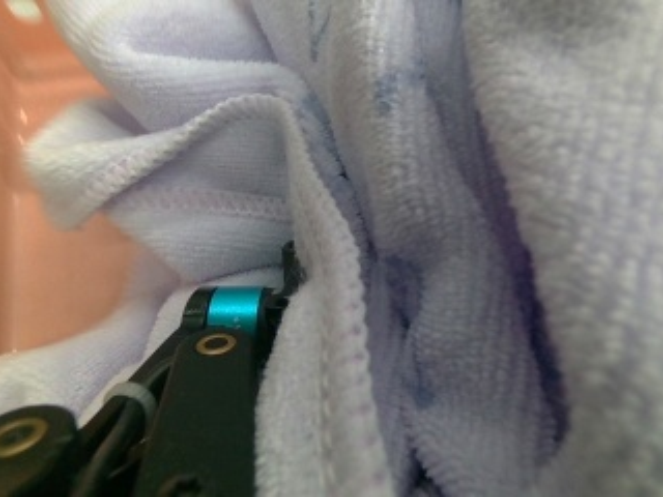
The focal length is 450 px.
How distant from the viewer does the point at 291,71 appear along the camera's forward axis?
0.318ft

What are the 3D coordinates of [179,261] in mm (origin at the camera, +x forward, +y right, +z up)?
(107, -35, -3)

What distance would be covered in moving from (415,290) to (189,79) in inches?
2.60

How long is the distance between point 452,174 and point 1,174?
155 millimetres

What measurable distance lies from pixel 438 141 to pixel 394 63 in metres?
0.015

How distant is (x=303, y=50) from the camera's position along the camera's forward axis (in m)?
0.092

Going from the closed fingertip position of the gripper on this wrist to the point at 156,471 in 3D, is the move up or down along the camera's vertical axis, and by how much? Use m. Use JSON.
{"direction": "down", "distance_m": 0.019}

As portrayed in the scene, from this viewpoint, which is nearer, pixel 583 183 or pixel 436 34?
pixel 583 183

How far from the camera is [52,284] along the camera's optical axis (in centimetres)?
15.0

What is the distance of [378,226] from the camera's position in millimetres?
76

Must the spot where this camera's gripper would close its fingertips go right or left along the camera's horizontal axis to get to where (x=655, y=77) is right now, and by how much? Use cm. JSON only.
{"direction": "right", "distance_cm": 2.0}

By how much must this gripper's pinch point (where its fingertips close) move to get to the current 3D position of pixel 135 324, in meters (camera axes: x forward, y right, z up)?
(0.011, -0.069, -0.013)

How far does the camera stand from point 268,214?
10.6cm

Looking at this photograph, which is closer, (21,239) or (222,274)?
(222,274)

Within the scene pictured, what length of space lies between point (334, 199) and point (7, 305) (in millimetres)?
122

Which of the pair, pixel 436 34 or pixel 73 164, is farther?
pixel 73 164

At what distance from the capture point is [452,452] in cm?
6.4

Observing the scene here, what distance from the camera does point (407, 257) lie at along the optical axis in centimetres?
7.3

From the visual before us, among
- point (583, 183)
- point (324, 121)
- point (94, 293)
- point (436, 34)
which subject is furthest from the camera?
point (94, 293)

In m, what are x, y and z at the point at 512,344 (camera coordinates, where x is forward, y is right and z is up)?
(0.063, 0.026, -0.014)

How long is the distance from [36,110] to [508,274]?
0.585 ft

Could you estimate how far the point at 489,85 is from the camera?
0.191 feet

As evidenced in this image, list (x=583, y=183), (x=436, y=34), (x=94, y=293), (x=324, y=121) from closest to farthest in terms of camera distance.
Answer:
(x=583, y=183)
(x=436, y=34)
(x=324, y=121)
(x=94, y=293)

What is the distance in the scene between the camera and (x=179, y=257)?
4.18 inches

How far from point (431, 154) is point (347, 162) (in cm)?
1.9

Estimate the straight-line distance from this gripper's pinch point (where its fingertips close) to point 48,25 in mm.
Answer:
155

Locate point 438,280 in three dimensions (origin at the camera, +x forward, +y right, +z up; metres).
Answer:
(0.069, 0.017, -0.005)
